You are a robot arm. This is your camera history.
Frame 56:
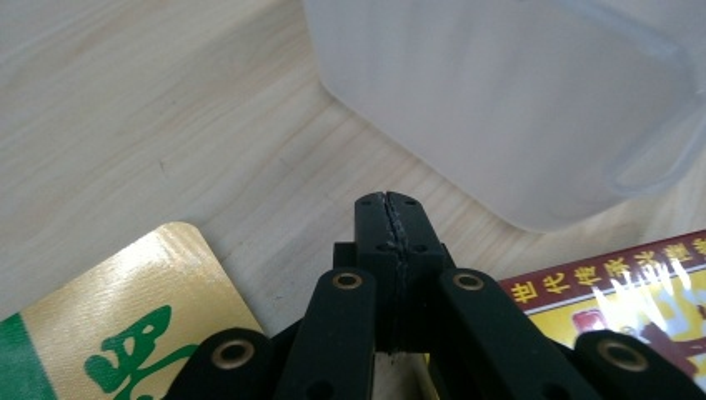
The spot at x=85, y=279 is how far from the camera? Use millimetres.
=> approximately 125 mm
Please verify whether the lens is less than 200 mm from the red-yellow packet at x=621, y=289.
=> yep
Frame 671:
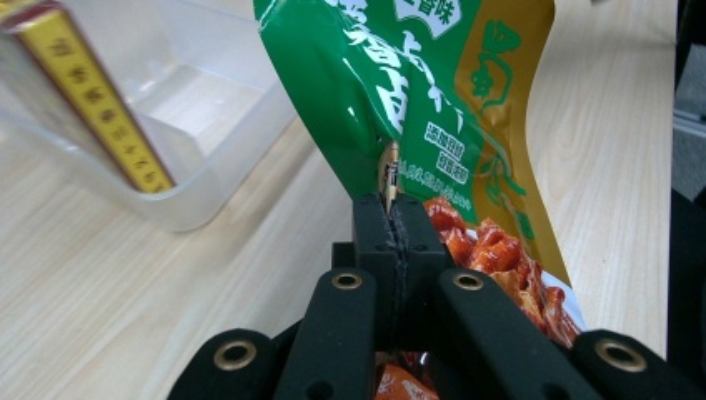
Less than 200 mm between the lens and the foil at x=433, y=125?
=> yep
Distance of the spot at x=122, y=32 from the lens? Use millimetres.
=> approximately 265 mm
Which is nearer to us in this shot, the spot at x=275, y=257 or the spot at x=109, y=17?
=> the spot at x=275, y=257
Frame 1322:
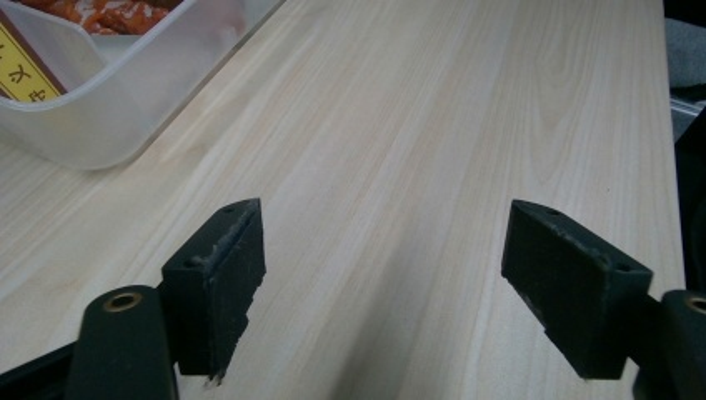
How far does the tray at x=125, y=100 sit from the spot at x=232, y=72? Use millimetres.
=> approximately 78 mm
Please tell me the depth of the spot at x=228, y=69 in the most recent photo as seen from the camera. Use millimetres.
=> approximately 218 mm
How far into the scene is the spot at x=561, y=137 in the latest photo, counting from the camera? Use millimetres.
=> approximately 204 mm
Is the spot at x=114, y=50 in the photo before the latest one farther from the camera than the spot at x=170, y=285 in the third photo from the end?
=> yep
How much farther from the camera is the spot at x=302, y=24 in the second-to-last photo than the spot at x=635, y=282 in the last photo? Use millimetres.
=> 36 mm
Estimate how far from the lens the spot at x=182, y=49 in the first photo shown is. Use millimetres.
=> approximately 187 mm
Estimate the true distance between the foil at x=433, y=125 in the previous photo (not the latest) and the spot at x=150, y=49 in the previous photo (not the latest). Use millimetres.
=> approximately 265 mm
